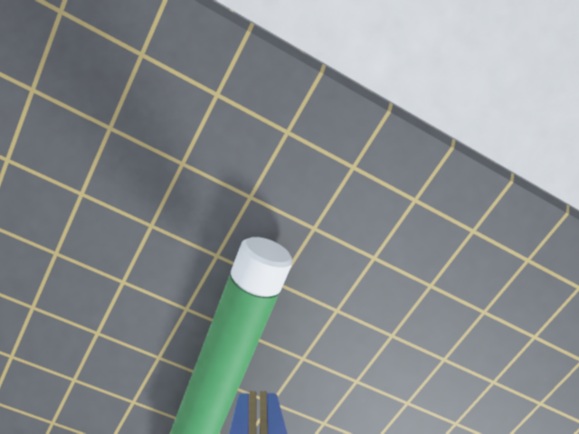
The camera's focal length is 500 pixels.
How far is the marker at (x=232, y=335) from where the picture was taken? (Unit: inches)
5 in

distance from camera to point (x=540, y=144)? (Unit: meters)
1.11 m

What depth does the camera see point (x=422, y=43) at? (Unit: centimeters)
100 cm

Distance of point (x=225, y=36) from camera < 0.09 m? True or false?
False

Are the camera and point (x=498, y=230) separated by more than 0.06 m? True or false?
True

